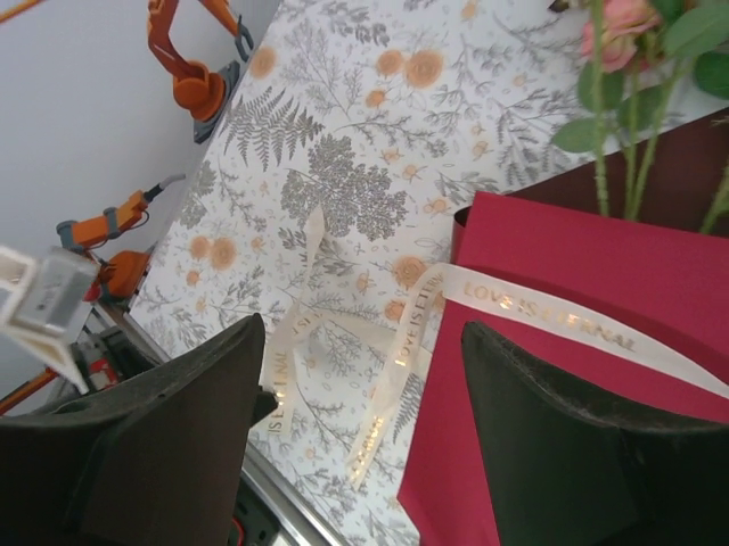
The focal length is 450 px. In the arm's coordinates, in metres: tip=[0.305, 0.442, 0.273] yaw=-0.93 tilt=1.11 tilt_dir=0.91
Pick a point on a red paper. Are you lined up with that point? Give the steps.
Red paper: at (652, 278)
Spot straight below the gripper: (508, 342)
Gap right in the image ~ 0.102 m
Gap up in the image ~ 0.038 m
Image right, in the arm's axes = (cos(yaw), sin(yaw)) = (cos(-0.93), sin(-0.93)) = (0.598, -0.802)
Image up, in the arm's axes = (-sin(yaw), cos(yaw)) = (0.802, 0.598)
Move = gap right * image right + gap up * image up = 0.102 * (0.598, -0.802) + 0.038 * (0.802, 0.598) = (0.091, -0.059) m
New position = tip + move = (0.305, 0.442) + (0.091, -0.059) = (0.396, 0.383) m
Distance to move = sqrt(0.091**2 + (-0.059)**2) = 0.108 m
Lined up (within 0.02 m)? 0.108 >= 0.02, so no
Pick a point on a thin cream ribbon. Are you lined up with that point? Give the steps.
Thin cream ribbon: at (494, 296)
Spot straight below the gripper: (508, 342)
Gap right in the image ~ 0.007 m, ignoring height (the point only appears left of the landing spot because of the viewpoint)
Gap up in the image ~ 0.030 m
Image right, in the arm's axes = (cos(yaw), sin(yaw)) = (cos(-0.93), sin(-0.93)) = (0.598, -0.802)
Image up, in the arm's axes = (-sin(yaw), cos(yaw)) = (0.802, 0.598)
Move = gap right * image right + gap up * image up = 0.007 * (0.598, -0.802) + 0.030 * (0.802, 0.598) = (0.028, 0.012) m
New position = tip + move = (0.305, 0.442) + (0.028, 0.012) = (0.333, 0.454) m
Distance to move = sqrt(0.028**2 + 0.012**2) = 0.030 m
Lined up (within 0.02 m)? 0.030 >= 0.02, so no
